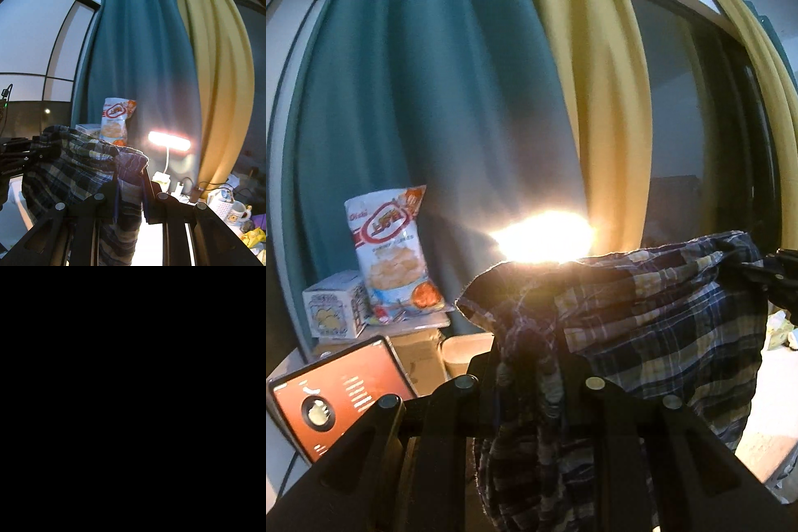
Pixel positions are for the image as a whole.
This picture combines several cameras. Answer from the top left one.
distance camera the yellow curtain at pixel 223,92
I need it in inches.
About 14.5 in.
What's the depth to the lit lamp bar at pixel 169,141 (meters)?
About 0.444 m.
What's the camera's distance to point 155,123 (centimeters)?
About 54.2 cm.
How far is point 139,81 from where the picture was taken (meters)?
About 0.573 m.
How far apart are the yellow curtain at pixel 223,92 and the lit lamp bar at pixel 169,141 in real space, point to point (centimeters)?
About 29.5 cm.
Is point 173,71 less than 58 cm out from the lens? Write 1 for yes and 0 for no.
1
